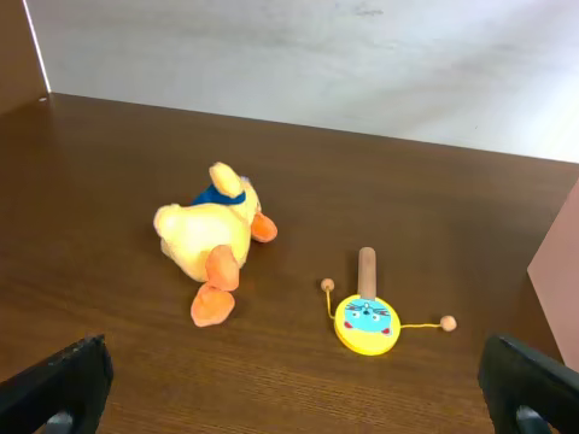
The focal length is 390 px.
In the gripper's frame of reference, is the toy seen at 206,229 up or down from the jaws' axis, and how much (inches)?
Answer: Shift 2.8 inches down.
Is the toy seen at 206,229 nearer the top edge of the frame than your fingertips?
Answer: Yes.
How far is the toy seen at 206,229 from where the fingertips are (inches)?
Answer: I estimate 8.8 inches.
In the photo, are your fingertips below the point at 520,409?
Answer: No.
